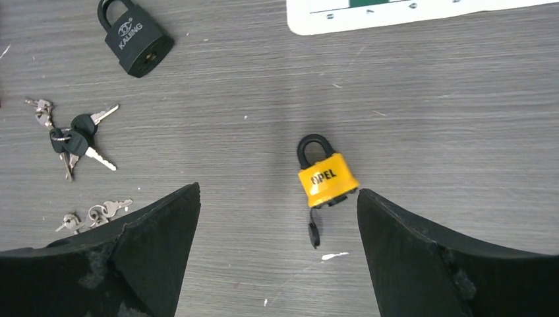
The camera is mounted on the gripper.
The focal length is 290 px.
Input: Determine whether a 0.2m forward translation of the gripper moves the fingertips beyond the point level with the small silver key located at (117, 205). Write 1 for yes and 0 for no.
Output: 1
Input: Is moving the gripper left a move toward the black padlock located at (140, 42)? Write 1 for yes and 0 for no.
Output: 1
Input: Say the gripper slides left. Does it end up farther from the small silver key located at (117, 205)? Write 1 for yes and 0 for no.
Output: 0
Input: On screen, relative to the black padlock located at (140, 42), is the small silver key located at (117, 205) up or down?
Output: Down
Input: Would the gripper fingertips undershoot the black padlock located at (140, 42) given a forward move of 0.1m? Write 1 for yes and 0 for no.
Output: 1
